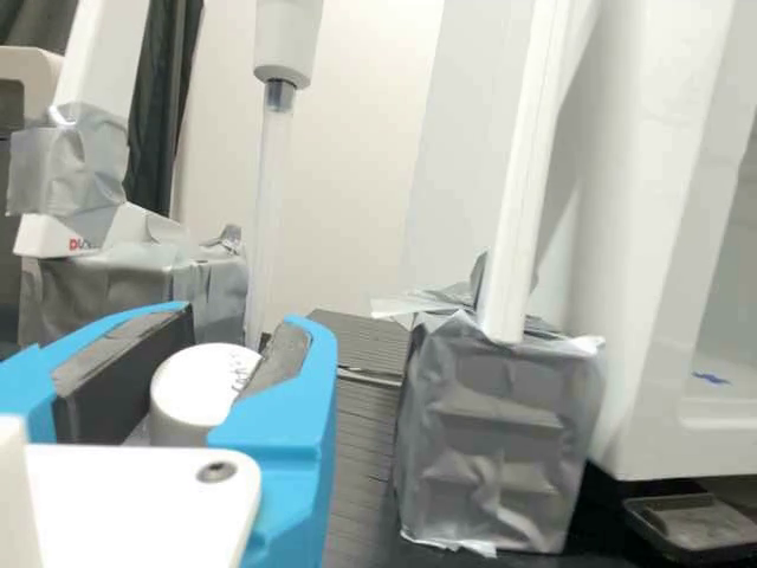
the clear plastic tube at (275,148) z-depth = 0.28 m
